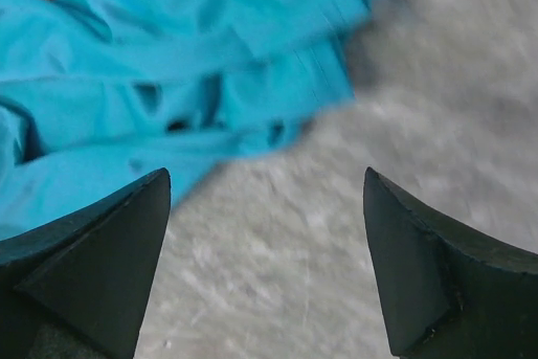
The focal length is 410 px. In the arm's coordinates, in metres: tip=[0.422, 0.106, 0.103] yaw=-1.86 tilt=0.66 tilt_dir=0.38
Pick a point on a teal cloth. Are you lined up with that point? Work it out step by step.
Teal cloth: at (193, 62)
Going straight down, the gripper lands at: (342, 108)
Offset right in the image ≈ -0.067 m
Offset up in the image ≈ 0.027 m
Image right, in the arm's axes = (cos(yaw), sin(yaw)) = (cos(-1.86), sin(-1.86)) = (-0.285, -0.958)
Image up, in the arm's axes = (-sin(yaw), cos(yaw)) = (0.958, -0.285)
Move = offset right · image right + offset up · image up = -0.067 · (-0.285, -0.958) + 0.027 · (0.958, -0.285) = (0.045, 0.056) m
New position = tip + move = (0.422, 0.106) + (0.045, 0.056) = (0.467, 0.162) m
Length of the move = √(0.045² + 0.056²) = 0.072 m
Lined up (within 0.02 m)? 0.072 ≥ 0.02, so no
